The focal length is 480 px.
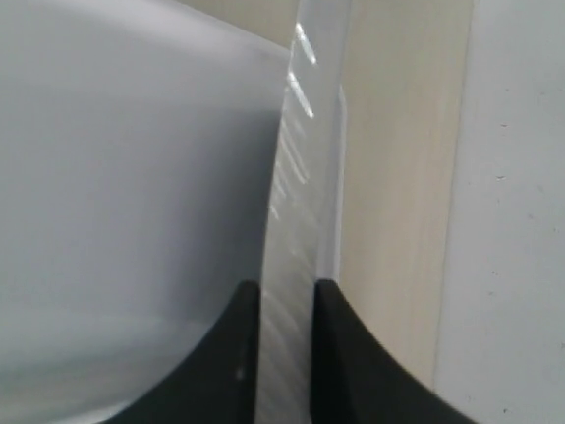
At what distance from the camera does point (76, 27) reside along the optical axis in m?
0.211

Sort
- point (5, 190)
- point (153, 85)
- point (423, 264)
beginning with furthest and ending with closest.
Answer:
point (423, 264) > point (153, 85) > point (5, 190)

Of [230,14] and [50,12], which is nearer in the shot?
[50,12]

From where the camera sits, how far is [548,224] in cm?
43.7

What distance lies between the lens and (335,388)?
7.9 cm

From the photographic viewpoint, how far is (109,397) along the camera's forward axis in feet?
0.753

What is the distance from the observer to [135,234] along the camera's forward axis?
236 millimetres

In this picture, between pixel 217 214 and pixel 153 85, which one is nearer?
pixel 153 85

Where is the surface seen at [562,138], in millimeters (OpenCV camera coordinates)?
(256, -68, 441)

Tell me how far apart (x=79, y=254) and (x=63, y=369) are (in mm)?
49

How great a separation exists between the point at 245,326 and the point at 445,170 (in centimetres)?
43.6

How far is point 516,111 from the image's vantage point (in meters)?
0.473

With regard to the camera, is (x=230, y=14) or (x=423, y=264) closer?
(x=230, y=14)

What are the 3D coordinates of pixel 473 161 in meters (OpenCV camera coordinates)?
(0.196, -0.052, 0.495)

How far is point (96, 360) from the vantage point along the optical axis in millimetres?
225

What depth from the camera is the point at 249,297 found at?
106mm

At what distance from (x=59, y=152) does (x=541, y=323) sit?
16.00 inches

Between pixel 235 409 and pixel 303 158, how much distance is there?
0.052 metres

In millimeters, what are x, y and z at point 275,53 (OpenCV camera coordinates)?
(-4, -99, 299)

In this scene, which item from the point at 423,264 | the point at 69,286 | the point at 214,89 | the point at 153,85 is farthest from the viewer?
the point at 423,264

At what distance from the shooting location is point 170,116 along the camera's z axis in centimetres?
24.7

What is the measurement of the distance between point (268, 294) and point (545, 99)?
0.455 metres

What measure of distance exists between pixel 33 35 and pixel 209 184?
0.356 ft
